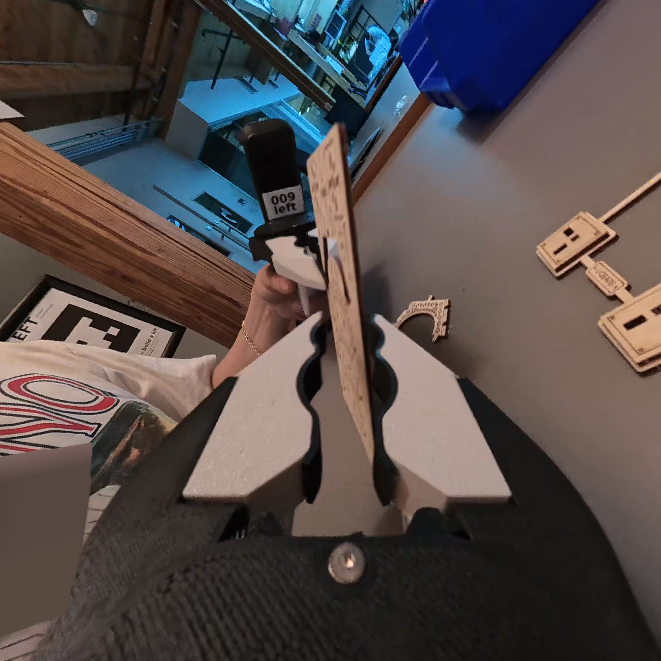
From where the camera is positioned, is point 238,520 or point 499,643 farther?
point 238,520

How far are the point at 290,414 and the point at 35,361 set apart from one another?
17.08 inches

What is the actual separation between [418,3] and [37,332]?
582.6 cm

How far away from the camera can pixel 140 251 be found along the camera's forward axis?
2.615ft

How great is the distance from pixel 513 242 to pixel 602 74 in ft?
0.397

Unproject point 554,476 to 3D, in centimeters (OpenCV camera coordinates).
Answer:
(4.8, 3.1, 6.3)

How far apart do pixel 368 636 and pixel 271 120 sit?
330 mm

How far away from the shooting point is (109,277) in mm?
850

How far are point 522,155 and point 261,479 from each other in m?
0.265

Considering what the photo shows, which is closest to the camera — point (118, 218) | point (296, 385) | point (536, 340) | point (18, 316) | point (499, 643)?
point (499, 643)

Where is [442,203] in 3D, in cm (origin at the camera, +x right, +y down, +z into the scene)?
(10.7, -11.9, 29.8)

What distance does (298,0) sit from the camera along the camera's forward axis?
493.8 cm

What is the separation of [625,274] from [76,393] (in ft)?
1.480

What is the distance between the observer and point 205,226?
4347 millimetres

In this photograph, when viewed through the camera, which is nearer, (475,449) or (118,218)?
(475,449)

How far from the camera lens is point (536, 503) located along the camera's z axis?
0.191 ft

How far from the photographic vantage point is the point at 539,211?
17.3cm

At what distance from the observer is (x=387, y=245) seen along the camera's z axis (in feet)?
1.217

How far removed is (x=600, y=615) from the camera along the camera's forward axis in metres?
0.043

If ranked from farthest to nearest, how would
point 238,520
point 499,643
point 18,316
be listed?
point 18,316 > point 238,520 > point 499,643

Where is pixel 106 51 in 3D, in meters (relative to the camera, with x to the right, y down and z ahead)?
(-2.491, -3.119, 3.843)

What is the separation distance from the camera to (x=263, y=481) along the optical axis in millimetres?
65

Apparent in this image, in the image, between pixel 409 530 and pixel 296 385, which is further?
pixel 296 385
